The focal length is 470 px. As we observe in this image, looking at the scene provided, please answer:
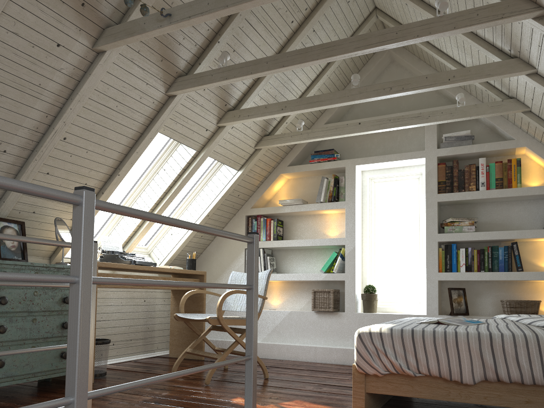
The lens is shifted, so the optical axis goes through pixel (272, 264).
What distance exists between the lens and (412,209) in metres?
4.32

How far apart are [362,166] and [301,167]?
1.89 feet

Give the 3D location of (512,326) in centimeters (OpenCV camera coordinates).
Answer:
(111, 29, 215)

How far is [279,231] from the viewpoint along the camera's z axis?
4.60m

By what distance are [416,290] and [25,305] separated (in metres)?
3.16

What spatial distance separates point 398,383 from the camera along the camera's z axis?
85.5 inches

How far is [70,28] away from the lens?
7.57 ft

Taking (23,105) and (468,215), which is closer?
(23,105)

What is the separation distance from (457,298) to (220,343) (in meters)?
2.24

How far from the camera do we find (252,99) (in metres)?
3.51

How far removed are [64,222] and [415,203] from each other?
2.98 metres

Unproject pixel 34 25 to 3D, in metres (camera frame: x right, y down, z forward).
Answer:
(-1.11, -1.12, 2.19)

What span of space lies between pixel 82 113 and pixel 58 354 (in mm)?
1432

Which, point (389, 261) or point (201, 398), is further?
point (389, 261)

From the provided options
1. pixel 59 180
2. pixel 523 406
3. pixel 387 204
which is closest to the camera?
pixel 523 406

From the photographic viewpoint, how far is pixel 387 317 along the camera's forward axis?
157 inches

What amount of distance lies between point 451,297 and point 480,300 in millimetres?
345

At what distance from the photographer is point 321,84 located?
395 centimetres

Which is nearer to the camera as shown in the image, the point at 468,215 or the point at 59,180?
the point at 59,180

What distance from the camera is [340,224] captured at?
4452mm

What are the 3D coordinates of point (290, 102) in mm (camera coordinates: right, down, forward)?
(128, -1137, 3269)

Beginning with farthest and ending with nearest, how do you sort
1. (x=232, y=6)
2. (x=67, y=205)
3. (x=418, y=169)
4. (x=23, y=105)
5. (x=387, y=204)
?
(x=387, y=204) → (x=418, y=169) → (x=67, y=205) → (x=23, y=105) → (x=232, y=6)

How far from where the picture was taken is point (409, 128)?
422cm
